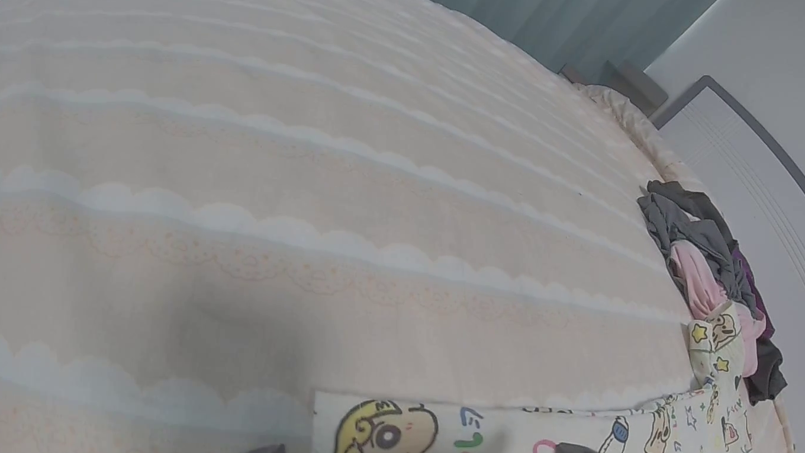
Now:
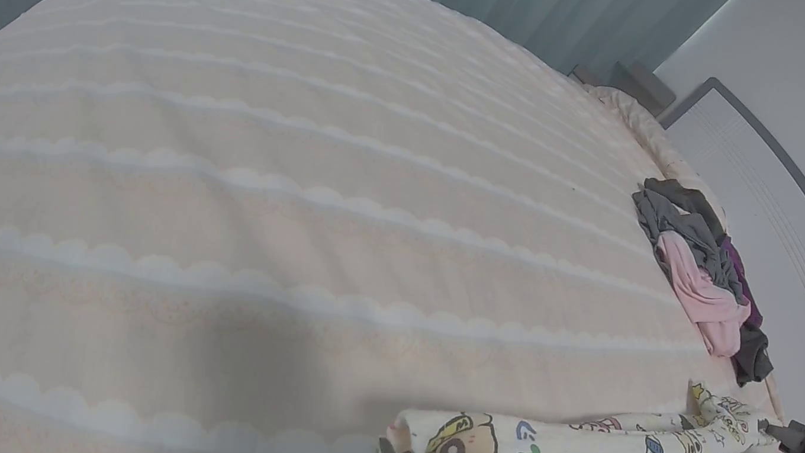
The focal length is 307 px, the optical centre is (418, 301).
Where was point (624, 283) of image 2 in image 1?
[645, 310]
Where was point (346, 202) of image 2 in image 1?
[260, 224]
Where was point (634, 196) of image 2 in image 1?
[640, 201]
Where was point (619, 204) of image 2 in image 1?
[626, 210]
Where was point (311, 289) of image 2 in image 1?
[186, 384]
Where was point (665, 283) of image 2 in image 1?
[680, 301]
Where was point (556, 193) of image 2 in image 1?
[561, 200]
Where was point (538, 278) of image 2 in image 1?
[551, 320]
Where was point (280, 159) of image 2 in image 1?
[171, 165]
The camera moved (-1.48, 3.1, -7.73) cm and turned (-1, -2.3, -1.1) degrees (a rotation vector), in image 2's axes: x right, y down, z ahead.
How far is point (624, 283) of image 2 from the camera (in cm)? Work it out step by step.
In image 1: (645, 310)
Lens distortion: too large to triangulate
Depth by eye ≈ 33.9 cm
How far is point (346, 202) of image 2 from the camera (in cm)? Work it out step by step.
In image 1: (260, 224)
Lens distortion: too large to triangulate
Depth by eye ≈ 20.5 cm
